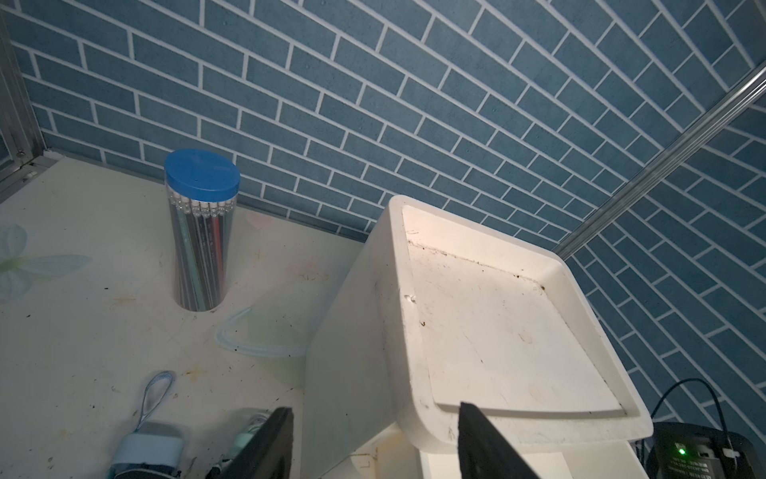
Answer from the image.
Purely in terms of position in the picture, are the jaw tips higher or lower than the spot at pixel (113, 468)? In the picture, the jaw tips appear higher than the spot at pixel (113, 468).
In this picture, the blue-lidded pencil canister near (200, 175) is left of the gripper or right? Left, no doubt.
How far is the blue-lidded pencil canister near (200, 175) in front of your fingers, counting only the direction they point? Around 0.216 m forward.
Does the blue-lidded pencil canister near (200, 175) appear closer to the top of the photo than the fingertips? Yes.
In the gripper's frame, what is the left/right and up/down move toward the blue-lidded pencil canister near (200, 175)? Go 0.176 m left and 0.034 m up.
